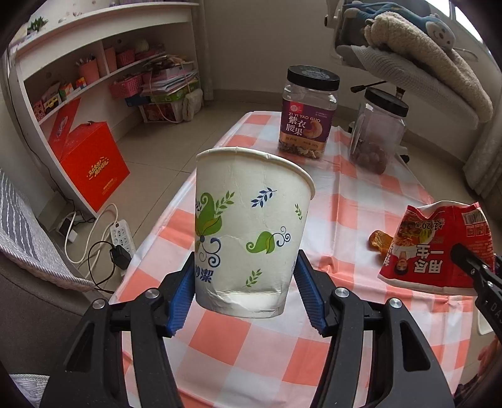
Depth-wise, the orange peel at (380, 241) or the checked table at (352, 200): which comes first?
The orange peel.

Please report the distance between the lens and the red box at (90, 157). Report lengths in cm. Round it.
About 54 centimeters.

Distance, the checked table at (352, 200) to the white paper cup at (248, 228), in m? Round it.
About 0.27 meters.

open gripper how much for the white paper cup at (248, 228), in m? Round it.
About 0.06 meters.

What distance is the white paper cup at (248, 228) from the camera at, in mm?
About 86 millimeters.

